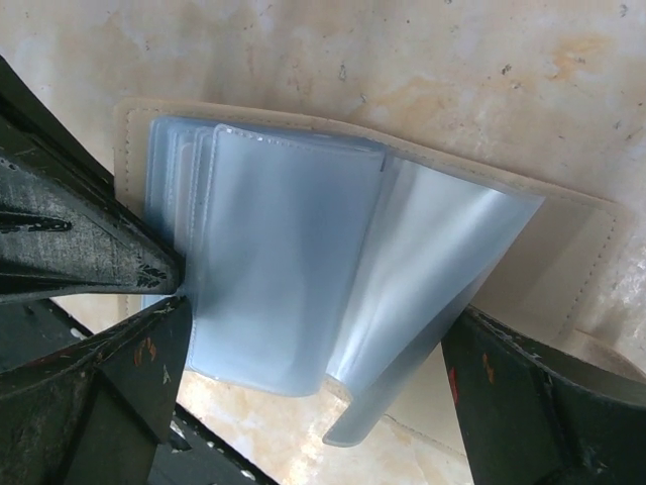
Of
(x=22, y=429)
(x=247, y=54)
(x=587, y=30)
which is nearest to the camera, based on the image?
(x=22, y=429)

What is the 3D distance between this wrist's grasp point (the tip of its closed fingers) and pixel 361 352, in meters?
0.024

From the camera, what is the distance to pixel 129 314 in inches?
8.96

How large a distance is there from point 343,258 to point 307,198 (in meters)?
0.023

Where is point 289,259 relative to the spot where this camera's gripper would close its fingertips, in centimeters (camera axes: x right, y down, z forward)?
(-0.6, -1.6, -1.0)

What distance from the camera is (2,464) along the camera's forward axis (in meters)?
0.062

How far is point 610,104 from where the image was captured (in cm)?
12.4

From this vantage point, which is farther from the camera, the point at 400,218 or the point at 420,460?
the point at 420,460

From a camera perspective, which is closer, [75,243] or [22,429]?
[22,429]

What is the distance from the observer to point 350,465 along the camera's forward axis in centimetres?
18.6

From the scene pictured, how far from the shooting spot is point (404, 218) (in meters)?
0.132

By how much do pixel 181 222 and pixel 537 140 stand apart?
11.3cm

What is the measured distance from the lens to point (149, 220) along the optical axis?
13.9 centimetres

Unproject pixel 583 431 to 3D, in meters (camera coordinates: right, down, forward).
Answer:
(0.041, 0.030, 0.068)

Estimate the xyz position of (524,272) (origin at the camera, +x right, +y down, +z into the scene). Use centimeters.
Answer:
(6.6, 1.0, 14.2)

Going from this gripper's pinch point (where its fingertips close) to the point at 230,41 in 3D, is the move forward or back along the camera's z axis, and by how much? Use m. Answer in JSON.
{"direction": "forward", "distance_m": 0.022}

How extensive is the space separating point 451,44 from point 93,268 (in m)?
0.131

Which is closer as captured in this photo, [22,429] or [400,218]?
[22,429]

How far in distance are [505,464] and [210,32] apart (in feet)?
0.577

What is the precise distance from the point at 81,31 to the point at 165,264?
5.54 inches

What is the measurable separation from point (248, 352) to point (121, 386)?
0.194 ft

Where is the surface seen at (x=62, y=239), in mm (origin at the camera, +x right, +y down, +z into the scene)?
(-75, -1, 124)

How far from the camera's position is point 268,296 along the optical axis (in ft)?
0.474

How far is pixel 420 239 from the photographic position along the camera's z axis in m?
0.130

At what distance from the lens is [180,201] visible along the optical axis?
0.134 metres

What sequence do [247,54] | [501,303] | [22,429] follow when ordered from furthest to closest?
[247,54] > [501,303] > [22,429]

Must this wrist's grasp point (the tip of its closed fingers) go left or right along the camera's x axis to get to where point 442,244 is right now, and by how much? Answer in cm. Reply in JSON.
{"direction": "right", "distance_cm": 3.9}
